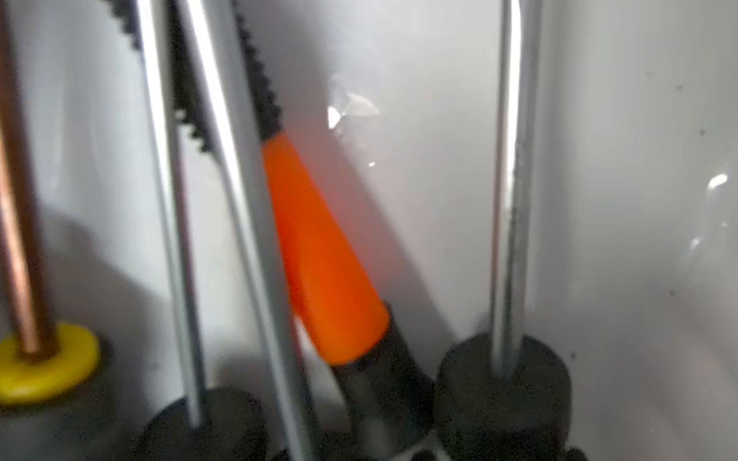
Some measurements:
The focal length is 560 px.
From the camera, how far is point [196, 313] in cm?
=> 9.2 cm.
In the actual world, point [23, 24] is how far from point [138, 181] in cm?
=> 2.3 cm.
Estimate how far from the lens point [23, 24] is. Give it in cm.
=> 8.2 cm.
